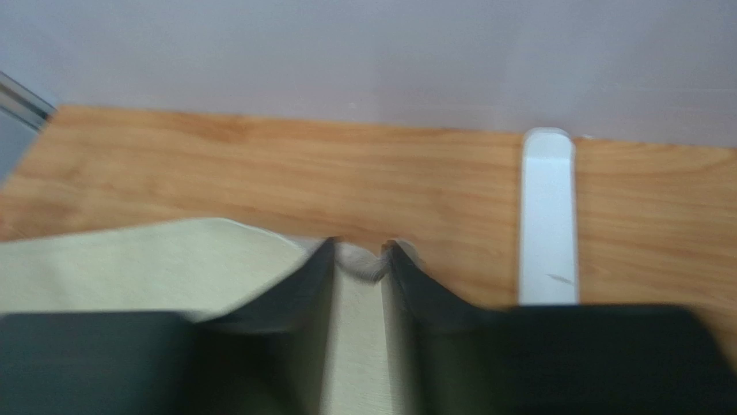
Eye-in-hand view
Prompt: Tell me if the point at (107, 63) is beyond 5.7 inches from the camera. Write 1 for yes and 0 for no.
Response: 1

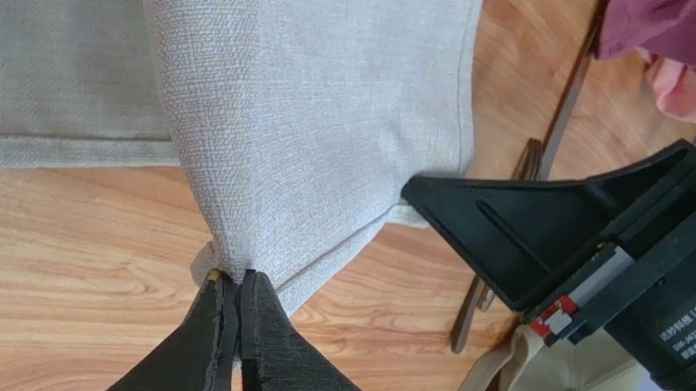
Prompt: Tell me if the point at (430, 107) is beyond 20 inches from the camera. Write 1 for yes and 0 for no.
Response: 0

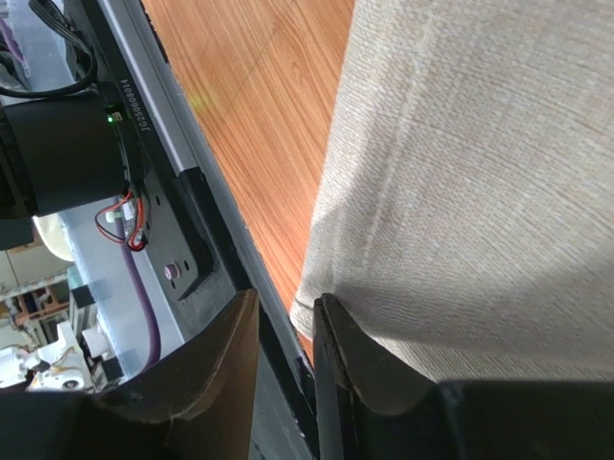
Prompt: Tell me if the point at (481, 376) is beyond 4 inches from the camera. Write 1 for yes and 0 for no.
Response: 1

